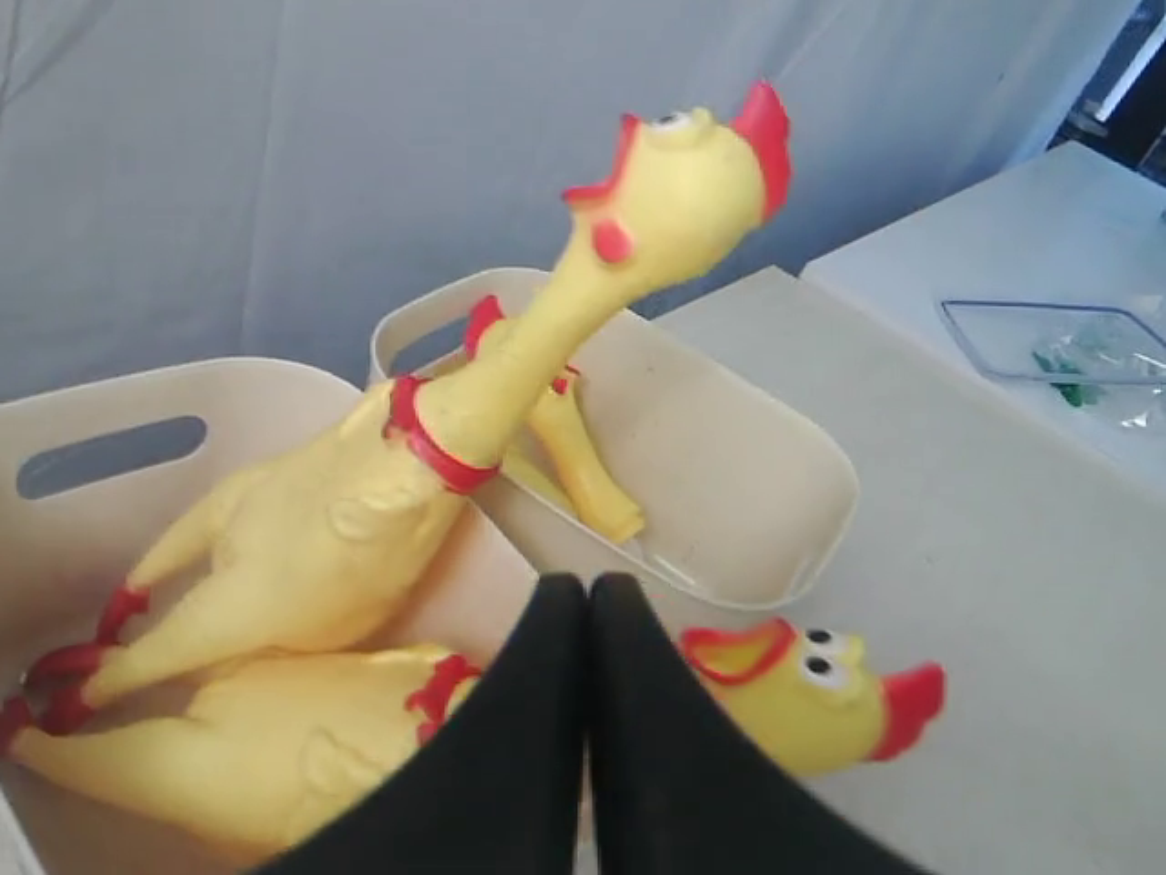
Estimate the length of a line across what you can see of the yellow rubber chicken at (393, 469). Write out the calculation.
Real size ≈ 30.6 cm
Edge pixels: (156, 683), (786, 117)
Size in pixels = √((786 − 156)² + (683 − 117)²) = 847 px
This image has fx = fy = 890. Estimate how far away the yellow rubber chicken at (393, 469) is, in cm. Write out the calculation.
Distance from the camera = focal length × real size ÷ size in pixels = 890 × 30.6 ÷ 847 = 32.2 cm
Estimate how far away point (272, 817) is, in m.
0.30
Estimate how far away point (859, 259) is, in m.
1.08
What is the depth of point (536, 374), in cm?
31.4
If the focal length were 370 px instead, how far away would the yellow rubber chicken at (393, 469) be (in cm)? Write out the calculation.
Distance from the camera = focal length × real size ÷ size in pixels = 370 × 30.6 ÷ 847 = 13.4 cm
